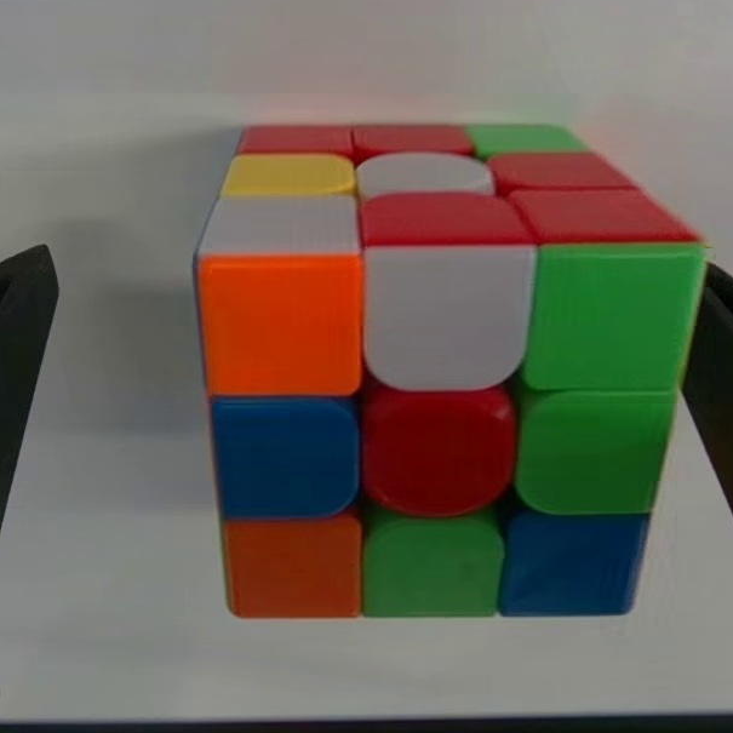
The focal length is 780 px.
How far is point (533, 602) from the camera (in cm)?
10.4
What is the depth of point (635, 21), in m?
0.13
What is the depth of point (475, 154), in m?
0.12
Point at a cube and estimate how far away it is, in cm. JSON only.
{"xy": [448, 240], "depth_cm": 8.5}
